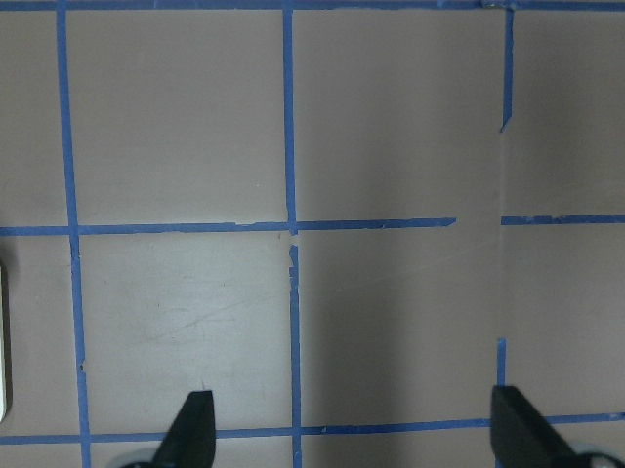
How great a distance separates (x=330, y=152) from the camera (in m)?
0.498

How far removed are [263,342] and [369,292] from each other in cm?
13.4

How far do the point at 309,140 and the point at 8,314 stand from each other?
1.255 feet

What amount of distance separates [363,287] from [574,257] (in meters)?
0.246

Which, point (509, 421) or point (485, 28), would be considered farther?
point (485, 28)

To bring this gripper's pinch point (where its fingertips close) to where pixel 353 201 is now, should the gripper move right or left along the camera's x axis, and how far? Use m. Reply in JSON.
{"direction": "right", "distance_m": 0.030}

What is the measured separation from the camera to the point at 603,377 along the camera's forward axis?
53.4 centimetres

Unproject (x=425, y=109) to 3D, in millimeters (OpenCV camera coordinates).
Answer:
(121, -139, 499)

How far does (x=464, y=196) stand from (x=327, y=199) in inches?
6.05

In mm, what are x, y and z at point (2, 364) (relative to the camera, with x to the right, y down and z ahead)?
(-340, 140, 490)

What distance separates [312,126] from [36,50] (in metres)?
0.301

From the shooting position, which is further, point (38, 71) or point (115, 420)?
point (115, 420)

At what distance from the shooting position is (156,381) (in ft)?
1.678

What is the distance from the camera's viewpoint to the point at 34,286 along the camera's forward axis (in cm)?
49.6

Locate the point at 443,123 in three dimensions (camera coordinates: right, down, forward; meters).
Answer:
(0.142, -0.125, 0.501)

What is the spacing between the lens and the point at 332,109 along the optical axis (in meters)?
0.494

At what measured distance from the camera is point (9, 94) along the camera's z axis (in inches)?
18.82

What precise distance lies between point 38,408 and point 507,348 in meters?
0.538

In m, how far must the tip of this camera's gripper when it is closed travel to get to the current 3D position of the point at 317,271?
0.349

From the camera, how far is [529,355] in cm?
52.7

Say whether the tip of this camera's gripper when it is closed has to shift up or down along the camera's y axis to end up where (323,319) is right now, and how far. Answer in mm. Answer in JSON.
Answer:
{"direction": "down", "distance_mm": 37}

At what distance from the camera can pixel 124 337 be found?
0.506m

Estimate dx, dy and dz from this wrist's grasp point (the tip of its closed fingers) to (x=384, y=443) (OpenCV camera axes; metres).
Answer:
(0.068, 0.185, 0.368)

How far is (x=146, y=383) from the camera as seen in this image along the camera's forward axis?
511 mm
